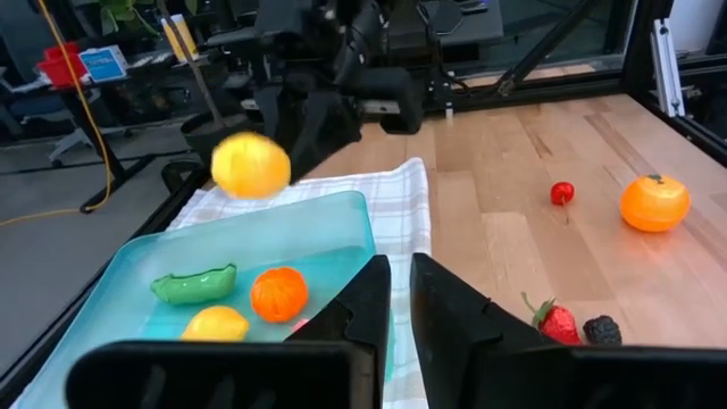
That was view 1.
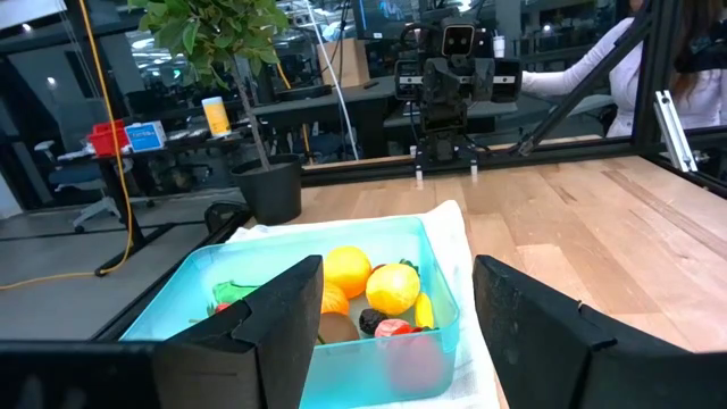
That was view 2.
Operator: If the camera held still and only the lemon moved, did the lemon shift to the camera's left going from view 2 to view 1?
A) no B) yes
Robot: B)
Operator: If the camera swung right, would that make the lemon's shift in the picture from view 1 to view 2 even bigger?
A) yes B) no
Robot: B)
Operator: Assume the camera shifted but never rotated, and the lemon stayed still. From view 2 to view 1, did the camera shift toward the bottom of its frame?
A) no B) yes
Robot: B)
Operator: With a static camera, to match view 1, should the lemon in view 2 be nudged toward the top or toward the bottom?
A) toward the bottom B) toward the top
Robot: B)
